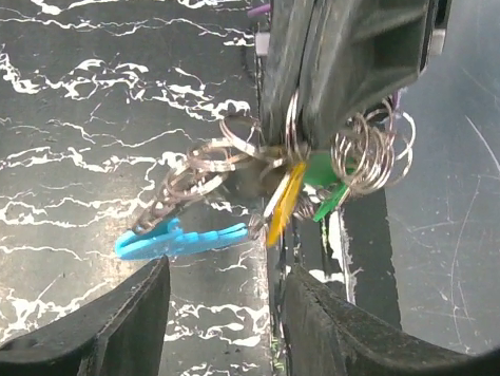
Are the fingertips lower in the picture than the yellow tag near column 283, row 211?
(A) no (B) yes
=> B
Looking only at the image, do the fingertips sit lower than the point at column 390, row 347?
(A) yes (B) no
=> B
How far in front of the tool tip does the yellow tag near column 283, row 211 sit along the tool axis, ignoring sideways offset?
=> 8 millimeters
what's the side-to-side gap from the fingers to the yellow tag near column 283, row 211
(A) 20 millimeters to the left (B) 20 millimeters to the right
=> B
